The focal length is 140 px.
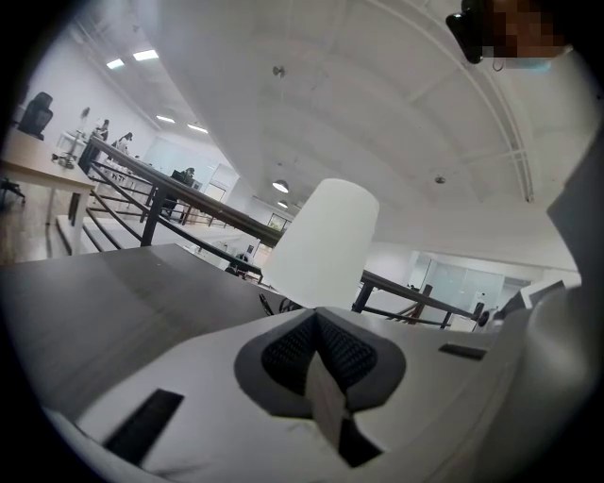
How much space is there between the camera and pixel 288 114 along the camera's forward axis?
8.201 ft

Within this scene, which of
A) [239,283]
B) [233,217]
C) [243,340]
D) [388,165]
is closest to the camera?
[243,340]

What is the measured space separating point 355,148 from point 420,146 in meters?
1.410

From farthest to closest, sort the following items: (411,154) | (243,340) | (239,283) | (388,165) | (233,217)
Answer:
1. (388,165)
2. (411,154)
3. (233,217)
4. (239,283)
5. (243,340)

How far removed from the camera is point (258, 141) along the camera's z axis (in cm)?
343.5

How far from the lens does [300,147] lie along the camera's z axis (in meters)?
3.439

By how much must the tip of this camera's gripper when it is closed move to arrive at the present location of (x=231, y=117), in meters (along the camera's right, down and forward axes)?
(-1.694, -2.822, 2.290)

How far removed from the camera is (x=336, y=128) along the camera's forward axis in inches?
100.67

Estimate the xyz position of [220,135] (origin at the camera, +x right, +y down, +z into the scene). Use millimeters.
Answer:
(-2128, -2591, 2736)

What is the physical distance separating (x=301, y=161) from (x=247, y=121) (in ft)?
6.135

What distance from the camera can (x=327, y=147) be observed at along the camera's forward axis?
3.176 meters

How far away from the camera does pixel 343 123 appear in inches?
92.66

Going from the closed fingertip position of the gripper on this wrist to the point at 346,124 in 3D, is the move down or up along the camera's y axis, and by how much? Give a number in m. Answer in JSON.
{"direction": "up", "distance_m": 2.386}

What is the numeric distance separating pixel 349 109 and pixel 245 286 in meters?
3.141

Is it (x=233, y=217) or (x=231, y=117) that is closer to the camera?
(x=233, y=217)

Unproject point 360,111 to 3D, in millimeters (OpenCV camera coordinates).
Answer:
(984, -2321, 1962)

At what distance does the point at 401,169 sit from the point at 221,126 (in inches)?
170.86

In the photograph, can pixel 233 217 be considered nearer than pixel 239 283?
No

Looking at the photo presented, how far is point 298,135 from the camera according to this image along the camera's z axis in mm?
3045

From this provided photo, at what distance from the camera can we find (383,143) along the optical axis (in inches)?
94.89

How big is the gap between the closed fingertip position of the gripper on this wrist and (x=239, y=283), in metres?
0.579

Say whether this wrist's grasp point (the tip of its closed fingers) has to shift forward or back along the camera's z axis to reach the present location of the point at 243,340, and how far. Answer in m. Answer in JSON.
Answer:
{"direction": "back", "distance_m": 0.048}

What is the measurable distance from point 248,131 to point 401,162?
149.04 inches

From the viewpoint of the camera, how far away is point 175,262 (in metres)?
0.430

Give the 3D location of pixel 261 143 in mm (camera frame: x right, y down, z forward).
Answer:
(-1274, -2752, 3526)

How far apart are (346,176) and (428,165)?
221.8 cm

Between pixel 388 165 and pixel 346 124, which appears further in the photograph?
pixel 388 165
